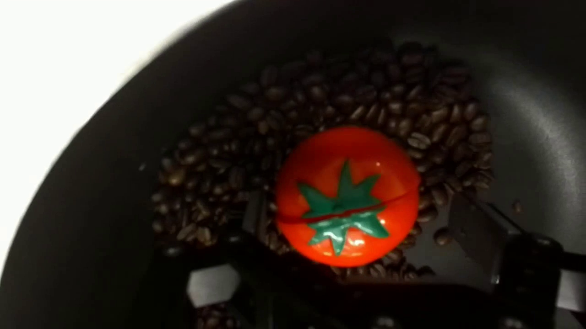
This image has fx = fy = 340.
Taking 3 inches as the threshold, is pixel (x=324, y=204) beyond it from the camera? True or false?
True.
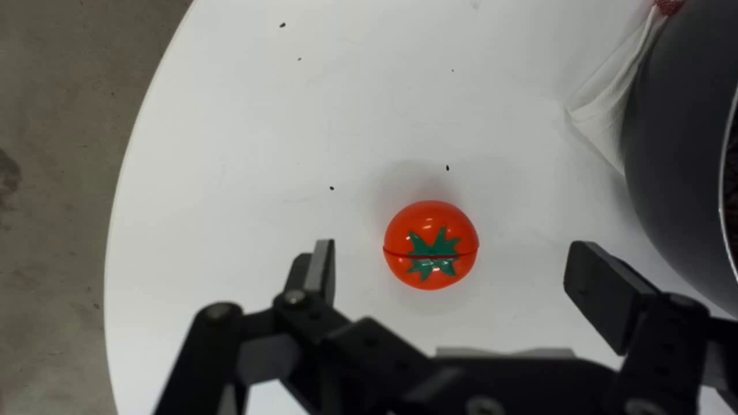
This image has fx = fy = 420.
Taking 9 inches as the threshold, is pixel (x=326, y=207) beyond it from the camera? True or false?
True.
